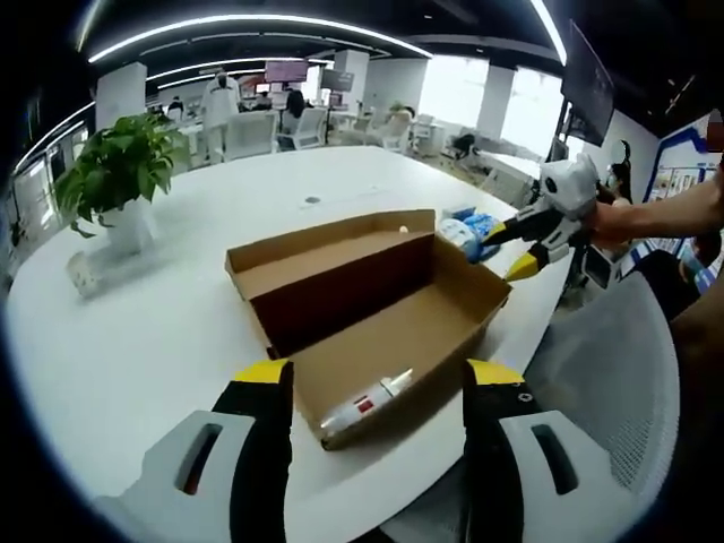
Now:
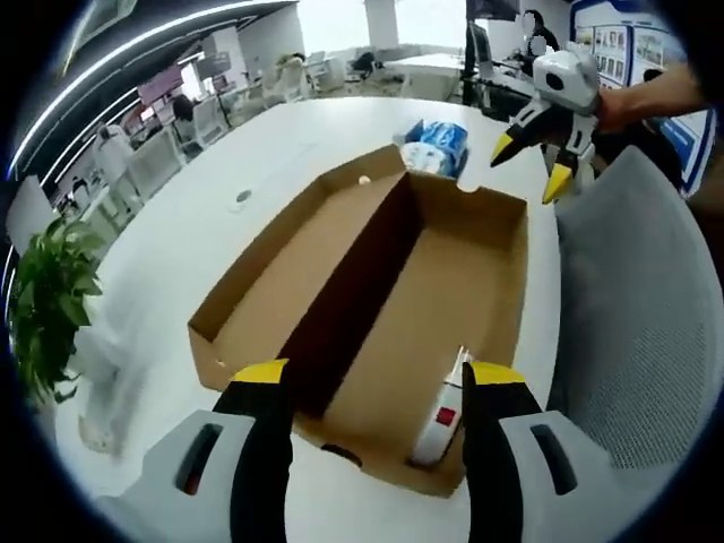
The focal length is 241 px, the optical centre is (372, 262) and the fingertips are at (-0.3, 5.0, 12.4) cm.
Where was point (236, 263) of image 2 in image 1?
[283, 236]
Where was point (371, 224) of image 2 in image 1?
[386, 253]
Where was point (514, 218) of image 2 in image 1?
[497, 298]
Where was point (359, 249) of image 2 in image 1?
[371, 263]
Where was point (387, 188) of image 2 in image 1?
[412, 237]
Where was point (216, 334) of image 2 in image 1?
[241, 271]
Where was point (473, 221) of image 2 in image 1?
[467, 291]
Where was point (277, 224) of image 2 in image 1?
[327, 228]
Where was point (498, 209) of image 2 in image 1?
[487, 287]
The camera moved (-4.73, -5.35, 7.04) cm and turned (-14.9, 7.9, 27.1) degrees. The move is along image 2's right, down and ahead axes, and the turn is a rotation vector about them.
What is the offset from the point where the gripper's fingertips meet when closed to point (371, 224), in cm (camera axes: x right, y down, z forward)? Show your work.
Same point in image 1: (386, 253)
Lens distortion: small
Corrected for the turn = (386, 253) rotated by (14.9, -7.9, -27.1) degrees = (333, 193)
Parallax in x = 333 - 371 = -38 px
Pixels from centre = 333 - 372 = -39 px
Depth = (focal length · move right - pixels from centre · move ahead) / parallax = (241 · (-4.73) - (-39) · 7.04) / (-38) = (-1139.93 - (-274.56)) / (-38) = -865.37 / (-38) = 22.8 cm
Right of the camera = (x - centre x) · depth / focal length = (371 - 372) · 22.8 / 241 = -0.1 cm
Down from the camera = (y - centre y) · depth / focal length = (224 - 262) · 22.8 / 241 = -3.6 cm
From the fingertips = (right, down, depth) - fingertips = (-0.1, -3.6, 22.8) - (-0.3, 5.0, 12.4) = (0.2, -8.6, 10.4) cm
If I closed now, would that point be between the fingertips? no
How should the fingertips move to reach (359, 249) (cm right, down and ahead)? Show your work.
Same point in image 1: (371, 263)
Lens distortion: small
Corrected for the turn = (371, 263) rotated by (14.9, -7.9, -27.1) degrees = (324, 209)
Parallax in y = 209 - 249 = -40 px
Pixels from centre = 209 - 262 = -53 px
Depth = (focal length · move down - pixels from centre · move ahead) / parallax = (241 · (-5.35) - (-53) · 7.04) / (-40) = (-1289.35 - (-373.12)) / (-40) = -916.23 / (-40) = 22.9 cm
Right of the camera = (x - centre x) · depth / focal length = (359 - 372) · 22.9 / 241 = -1.2 cm
Down from the camera = (y - centre y) · depth / focal length = (249 - 262) · 22.9 / 241 = -1.2 cm
From the fingertips = (right, down, depth) - fingertips = (-1.2, -1.2, 22.9) - (-0.3, 5.0, 12.4) = (-0.9, -6.2, 10.5) cm
If I closed now, would that point be between the fingertips? no
